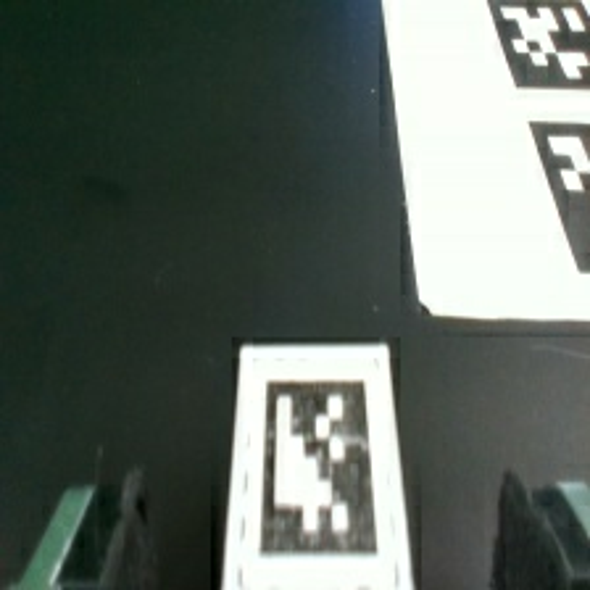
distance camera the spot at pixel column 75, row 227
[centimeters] 14.6 cm
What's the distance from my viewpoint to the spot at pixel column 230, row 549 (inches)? 2.7 in
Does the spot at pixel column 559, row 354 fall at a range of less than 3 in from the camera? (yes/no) no
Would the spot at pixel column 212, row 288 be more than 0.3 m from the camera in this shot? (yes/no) no
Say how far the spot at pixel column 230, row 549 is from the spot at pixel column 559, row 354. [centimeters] 10.3 cm
